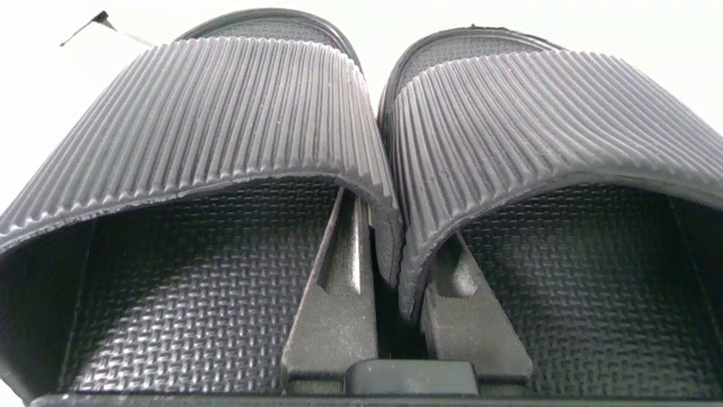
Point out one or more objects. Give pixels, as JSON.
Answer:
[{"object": "slippers", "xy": [237, 126]}]

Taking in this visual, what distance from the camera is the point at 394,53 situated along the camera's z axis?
35.6 centimetres
